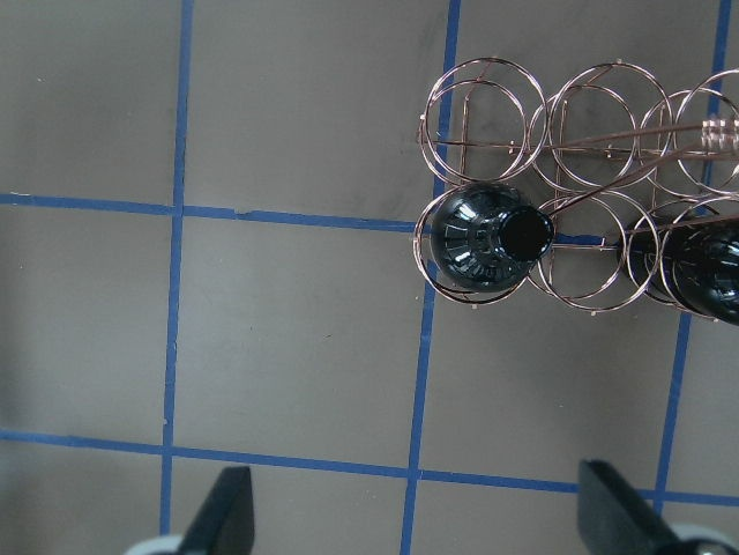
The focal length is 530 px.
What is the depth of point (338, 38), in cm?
48.0
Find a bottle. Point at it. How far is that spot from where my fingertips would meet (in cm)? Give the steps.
Where the fingertips would meet: pixel (412, 475), depth ≈ 16.0 cm
Bottle: pixel (489, 234), depth ≈ 25.9 cm
Ahead = object depth − fingertip depth = 25.9 − 16.0 = 9.9 cm
Right of the fingertips ≈ 4.4 cm
Down from the fingertips ≈ -7.9 cm
Total distance = √(ahead² + right² + down²) = √(9.9² + 4.4² + (-7.9)²) = 13.4 cm
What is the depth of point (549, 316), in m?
0.498
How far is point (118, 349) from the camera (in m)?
0.521
